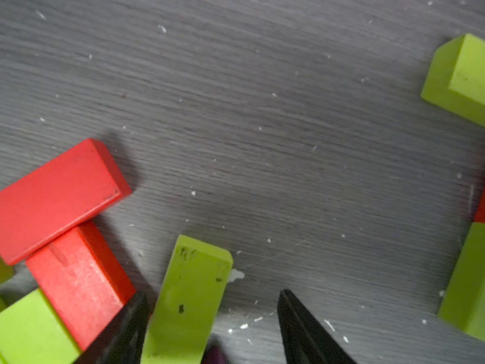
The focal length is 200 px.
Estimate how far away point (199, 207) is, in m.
0.109
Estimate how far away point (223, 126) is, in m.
0.109
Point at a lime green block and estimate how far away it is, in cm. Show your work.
Pixel: (200, 266)
Edges: (158, 298), (214, 317)
Apparent span = sqrt((214 - 158)^2 + (317 - 298)^2) = 59 px
Physical span: about 2.8 cm
Distance from the camera = focal length * physical span / apparent span = 200 * 2.8 / 59 = 9.5 cm
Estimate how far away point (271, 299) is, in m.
0.113
